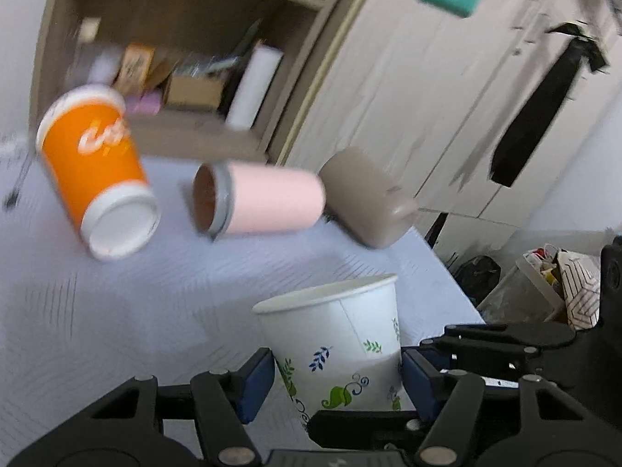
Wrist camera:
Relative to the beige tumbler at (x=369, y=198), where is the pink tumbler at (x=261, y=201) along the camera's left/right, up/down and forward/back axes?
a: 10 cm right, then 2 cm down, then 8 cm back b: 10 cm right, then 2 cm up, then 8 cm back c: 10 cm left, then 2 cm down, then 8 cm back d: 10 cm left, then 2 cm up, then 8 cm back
c
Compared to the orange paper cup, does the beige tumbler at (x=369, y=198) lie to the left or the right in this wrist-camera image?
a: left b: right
b
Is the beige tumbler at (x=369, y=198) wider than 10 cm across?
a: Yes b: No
b
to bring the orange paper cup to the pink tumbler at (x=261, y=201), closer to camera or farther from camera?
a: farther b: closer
a
